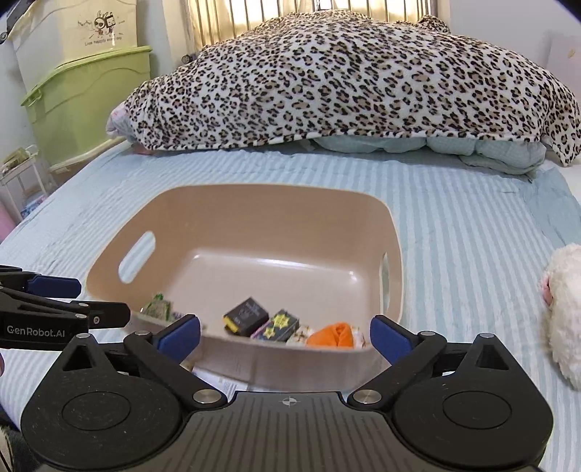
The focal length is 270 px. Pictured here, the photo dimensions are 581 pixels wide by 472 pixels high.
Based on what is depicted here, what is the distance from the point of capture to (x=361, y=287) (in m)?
0.330

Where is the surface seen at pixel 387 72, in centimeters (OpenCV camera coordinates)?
(21.7, -40.1, 46.9)

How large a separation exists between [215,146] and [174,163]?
13.0 centimetres

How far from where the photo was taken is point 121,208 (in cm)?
53.7

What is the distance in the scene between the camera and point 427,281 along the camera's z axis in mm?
321

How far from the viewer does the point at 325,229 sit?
0.330 meters

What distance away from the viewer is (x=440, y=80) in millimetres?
439

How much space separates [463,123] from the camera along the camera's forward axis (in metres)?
0.477

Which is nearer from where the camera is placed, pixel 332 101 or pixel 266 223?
pixel 266 223

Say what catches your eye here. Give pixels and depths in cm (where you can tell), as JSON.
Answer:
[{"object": "leopard-print blanket", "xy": [345, 84], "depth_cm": 51.1}, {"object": "black box", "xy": [246, 315], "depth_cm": 27.8}, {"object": "tan plastic basket", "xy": [276, 214], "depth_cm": 33.5}, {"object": "dark star-printed packet", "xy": [278, 325], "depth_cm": 27.6}, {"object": "white plush toy", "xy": [563, 312]}]

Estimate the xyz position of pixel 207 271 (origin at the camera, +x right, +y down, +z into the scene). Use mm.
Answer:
(-114, 23, 373)

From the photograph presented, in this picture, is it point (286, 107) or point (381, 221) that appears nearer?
point (381, 221)

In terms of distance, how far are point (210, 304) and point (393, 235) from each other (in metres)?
0.231

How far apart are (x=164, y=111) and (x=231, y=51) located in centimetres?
27.2

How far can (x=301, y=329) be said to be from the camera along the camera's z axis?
0.281 m

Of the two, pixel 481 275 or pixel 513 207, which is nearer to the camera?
pixel 481 275

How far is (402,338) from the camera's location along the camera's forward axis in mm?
97

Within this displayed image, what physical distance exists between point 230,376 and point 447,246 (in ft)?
1.145
